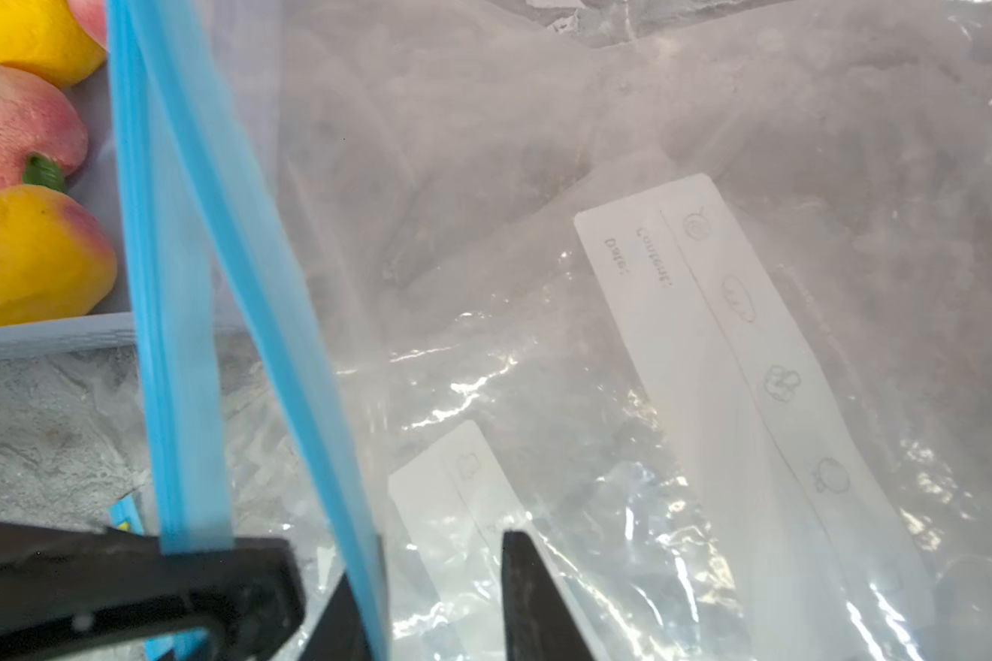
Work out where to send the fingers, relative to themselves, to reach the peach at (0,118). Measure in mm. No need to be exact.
left 250, then up 37, then forward 219

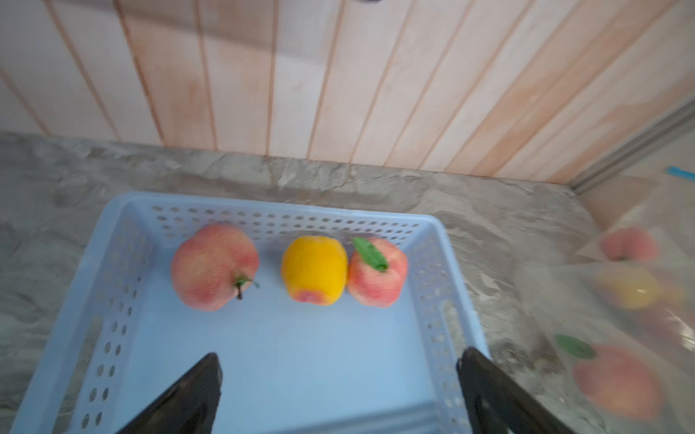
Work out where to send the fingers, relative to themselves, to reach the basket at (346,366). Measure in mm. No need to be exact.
right 5, then down 165, then forward 108

